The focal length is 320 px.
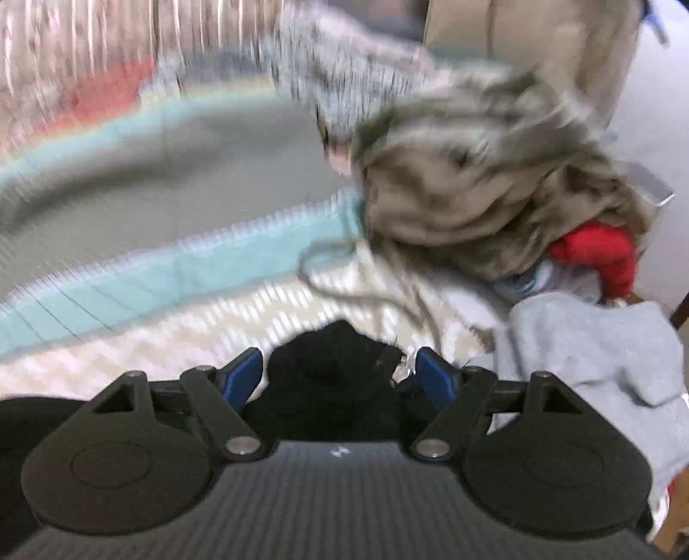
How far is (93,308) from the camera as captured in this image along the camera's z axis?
204 millimetres

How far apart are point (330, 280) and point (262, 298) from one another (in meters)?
0.051

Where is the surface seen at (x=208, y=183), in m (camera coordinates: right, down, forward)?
(-0.150, -0.107, 0.338)

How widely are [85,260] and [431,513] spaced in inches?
13.06

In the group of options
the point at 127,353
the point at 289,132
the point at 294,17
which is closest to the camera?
the point at 127,353

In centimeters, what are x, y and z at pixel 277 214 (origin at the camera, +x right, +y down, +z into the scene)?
(-5.7, -5.8, 29.6)

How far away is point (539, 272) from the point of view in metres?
0.184

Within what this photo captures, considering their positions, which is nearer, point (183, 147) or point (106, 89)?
point (183, 147)

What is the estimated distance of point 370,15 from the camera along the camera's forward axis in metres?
0.589

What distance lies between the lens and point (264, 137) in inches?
15.10

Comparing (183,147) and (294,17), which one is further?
(294,17)

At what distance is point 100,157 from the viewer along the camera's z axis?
305 mm

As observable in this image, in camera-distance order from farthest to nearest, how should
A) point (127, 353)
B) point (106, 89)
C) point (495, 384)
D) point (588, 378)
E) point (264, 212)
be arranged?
point (106, 89), point (264, 212), point (127, 353), point (588, 378), point (495, 384)

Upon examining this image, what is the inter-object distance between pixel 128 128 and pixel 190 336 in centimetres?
32.2

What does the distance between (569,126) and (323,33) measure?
0.658 meters

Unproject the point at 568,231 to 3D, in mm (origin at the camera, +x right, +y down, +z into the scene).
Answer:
(142, -28, 161)

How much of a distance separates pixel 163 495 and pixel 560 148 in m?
0.221

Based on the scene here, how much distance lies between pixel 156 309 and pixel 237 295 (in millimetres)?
64

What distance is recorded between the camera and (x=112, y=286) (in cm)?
22.2

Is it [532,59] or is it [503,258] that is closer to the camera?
[503,258]

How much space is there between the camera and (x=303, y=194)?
322 millimetres

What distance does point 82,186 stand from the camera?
300 millimetres

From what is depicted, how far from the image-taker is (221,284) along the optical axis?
0.766 feet
